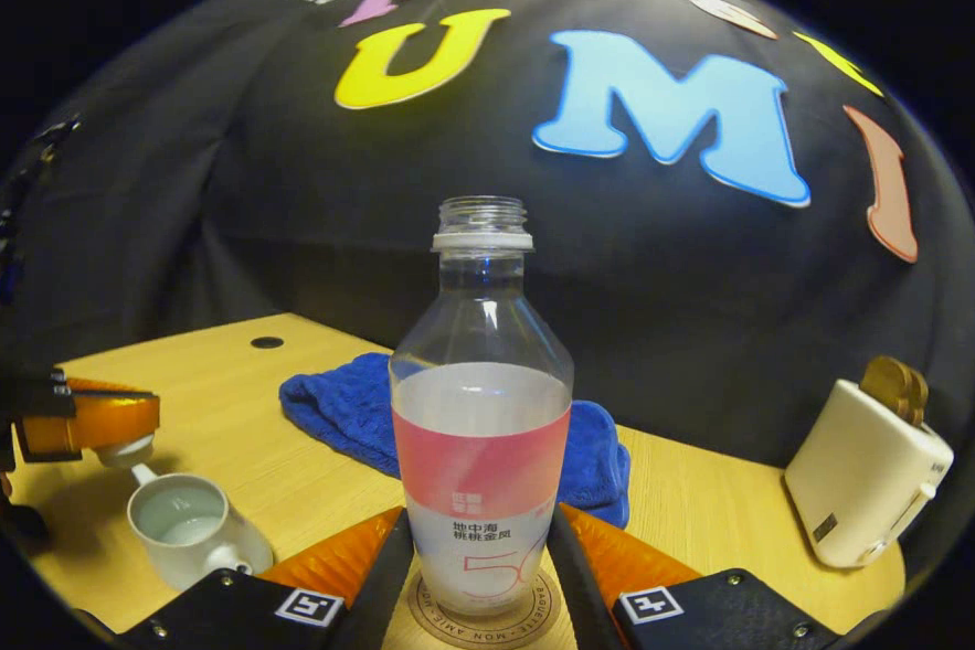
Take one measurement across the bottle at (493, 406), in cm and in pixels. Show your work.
Actual size ≈ 4.8 cm
Edge pixels: (393, 406), (570, 406)
Size in pixels = 570 - 393 = 177 px
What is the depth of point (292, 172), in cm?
54.5
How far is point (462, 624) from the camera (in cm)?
12.8
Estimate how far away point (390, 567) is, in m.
0.096
